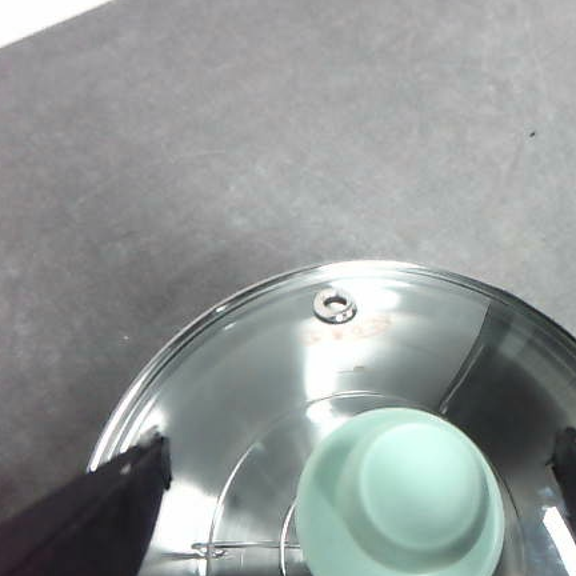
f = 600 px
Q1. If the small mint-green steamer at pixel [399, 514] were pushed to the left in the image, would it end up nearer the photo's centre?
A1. yes

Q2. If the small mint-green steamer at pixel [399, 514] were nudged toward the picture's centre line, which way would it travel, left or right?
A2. left

